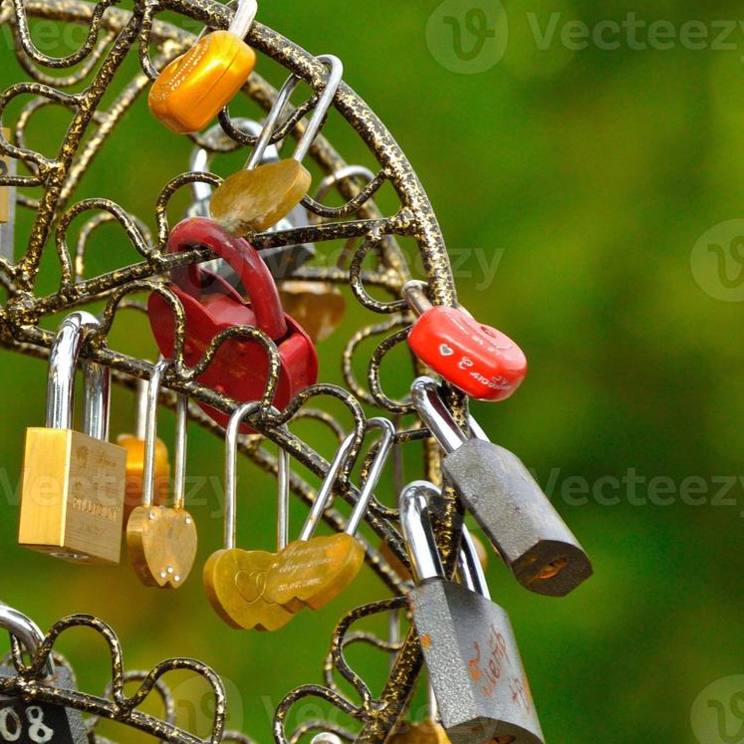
Can you estimate how long the gold brass padlock near (73, 462) is, in inches? Digits only.
3.3
For this image, determine the depth of the heart-shaped lock near (227, 314). Use inches. Digits only.
36.3
how far away is the dark grey padlock near (466, 646) from the camera in this shot
Use inches. Digits only.
31.5
How far is the dark grey padlock near (466, 646) located from the gold brass padlock near (73, 462), in inches? Digits only.
6.4
